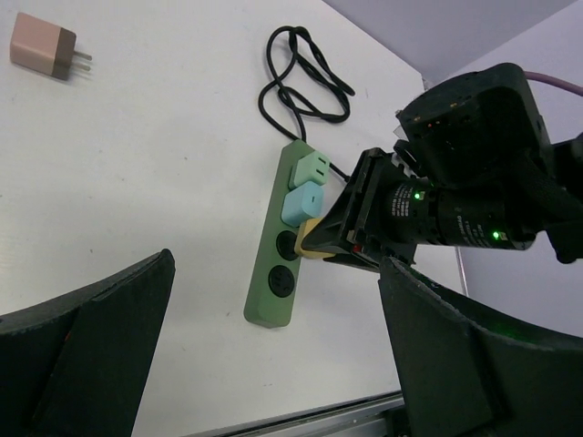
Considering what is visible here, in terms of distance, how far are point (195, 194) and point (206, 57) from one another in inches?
7.54

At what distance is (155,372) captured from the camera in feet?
1.06

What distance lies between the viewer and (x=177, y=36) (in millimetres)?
438

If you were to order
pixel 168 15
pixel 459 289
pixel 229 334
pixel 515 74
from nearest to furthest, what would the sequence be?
1. pixel 515 74
2. pixel 229 334
3. pixel 168 15
4. pixel 459 289

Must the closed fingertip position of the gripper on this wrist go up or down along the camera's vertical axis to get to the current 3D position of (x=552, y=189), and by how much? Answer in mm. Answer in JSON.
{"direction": "up", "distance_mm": 35}

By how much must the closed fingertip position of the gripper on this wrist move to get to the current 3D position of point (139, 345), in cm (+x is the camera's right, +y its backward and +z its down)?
(-4.4, 3.2, 2.4)

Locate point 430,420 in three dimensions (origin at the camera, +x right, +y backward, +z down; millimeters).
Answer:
(37, -94, 53)

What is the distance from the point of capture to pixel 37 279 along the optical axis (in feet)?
0.94

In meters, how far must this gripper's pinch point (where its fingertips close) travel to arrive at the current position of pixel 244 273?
0.27

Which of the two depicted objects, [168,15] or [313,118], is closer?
[168,15]

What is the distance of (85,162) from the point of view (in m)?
0.33

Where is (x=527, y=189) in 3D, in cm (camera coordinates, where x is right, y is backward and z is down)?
(13.9, -20.7, -1.8)

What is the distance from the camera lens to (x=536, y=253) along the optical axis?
0.70m

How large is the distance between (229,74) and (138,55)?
12.0cm

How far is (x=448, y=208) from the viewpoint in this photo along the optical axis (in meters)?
0.25

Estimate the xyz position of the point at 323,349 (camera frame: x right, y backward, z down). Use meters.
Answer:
(0.043, -0.455, 0.164)

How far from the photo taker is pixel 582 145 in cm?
21.4

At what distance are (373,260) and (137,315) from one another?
23.1 cm

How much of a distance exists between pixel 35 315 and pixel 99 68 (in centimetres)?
36.0

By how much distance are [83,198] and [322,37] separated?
513 mm

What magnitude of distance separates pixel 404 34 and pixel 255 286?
683 millimetres

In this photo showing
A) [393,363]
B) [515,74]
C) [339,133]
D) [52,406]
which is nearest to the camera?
[52,406]

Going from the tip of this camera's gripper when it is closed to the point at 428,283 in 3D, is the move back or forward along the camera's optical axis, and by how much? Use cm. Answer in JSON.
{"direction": "back", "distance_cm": 4.0}

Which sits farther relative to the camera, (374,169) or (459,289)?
(459,289)

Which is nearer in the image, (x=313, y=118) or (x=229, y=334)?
(x=229, y=334)

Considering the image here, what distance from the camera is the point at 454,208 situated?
0.25m

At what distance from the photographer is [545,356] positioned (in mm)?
52
